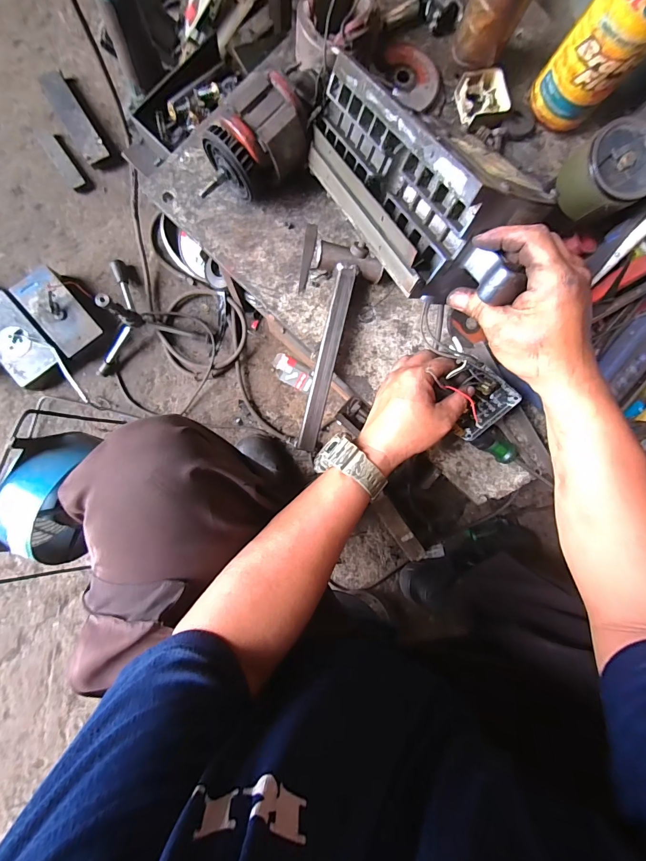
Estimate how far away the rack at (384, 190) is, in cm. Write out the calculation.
Edge pixels: (321, 113), (458, 255)
Physical span ~ 19.2 cm
Span in the image = sqrt((458 - 321)**2 + (255 - 113)**2) = 197 px
Focal length ~ 370 px
Depth = focal length * physical span / span in the image = 370 * 19.2 / 197 = 36.1 cm
